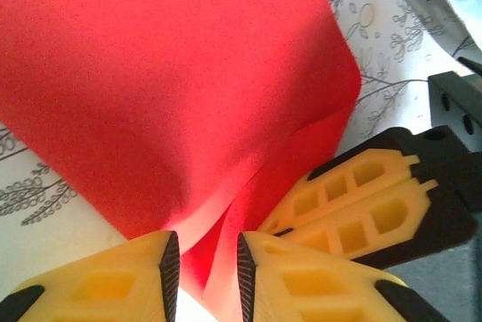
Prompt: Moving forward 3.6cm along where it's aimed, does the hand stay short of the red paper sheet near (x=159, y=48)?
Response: No.

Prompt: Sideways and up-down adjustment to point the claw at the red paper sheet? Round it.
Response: Left: 1cm and up: 5cm.

